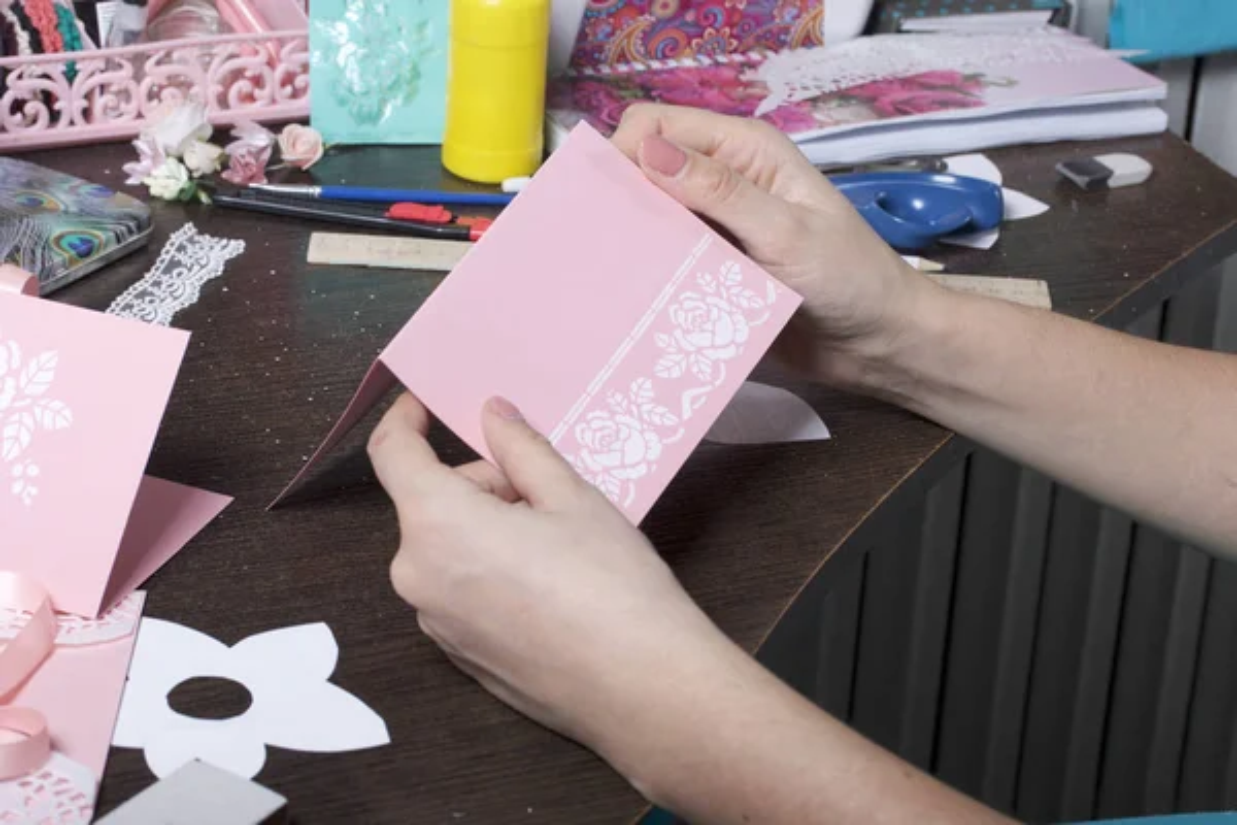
Prompt: Which one is farther, camera-wise: the white flower shape cutout @ (269, 685) or the wooden ruler @ (452, 252)?
Response: The wooden ruler is further.

Prompt: Which one is farther, camera-wise: pixel (1079, 390) or pixel (586, 642)?
Response: Pixel (1079, 390) is further.

Prompt: Which one is farther, camera-wise: the pink greeting card @ (590, 326) or pixel (499, 91)?
Response: Pixel (499, 91) is further.

Prompt: If I'm looking through this camera, how far away is pixel (640, 355)?
Response: Depth: 0.850 metres.

